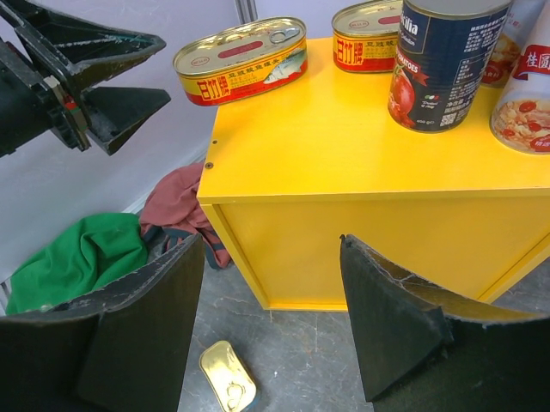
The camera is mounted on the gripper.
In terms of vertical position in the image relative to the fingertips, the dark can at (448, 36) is further up.
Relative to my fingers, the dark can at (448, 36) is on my right.
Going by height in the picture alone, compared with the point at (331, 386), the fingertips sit higher.
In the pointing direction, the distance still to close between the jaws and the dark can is 156 mm.
